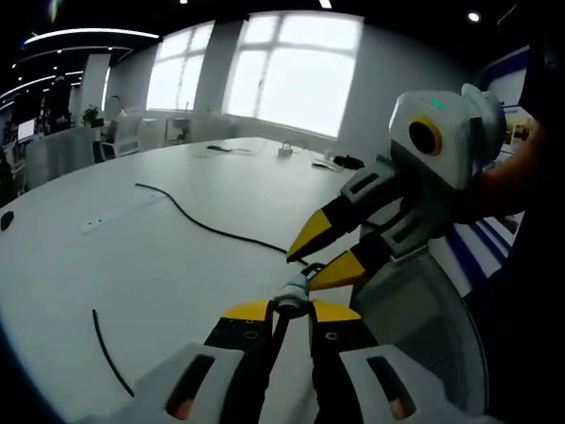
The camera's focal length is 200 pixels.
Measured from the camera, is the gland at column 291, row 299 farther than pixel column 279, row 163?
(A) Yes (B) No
(B) No
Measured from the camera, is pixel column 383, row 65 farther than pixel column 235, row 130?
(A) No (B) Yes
(A) No
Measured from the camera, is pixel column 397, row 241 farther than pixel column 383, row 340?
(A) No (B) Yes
(A) No
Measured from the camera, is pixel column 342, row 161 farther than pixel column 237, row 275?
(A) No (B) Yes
(B) Yes
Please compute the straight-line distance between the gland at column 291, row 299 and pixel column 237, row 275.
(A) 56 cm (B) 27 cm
(B) 27 cm
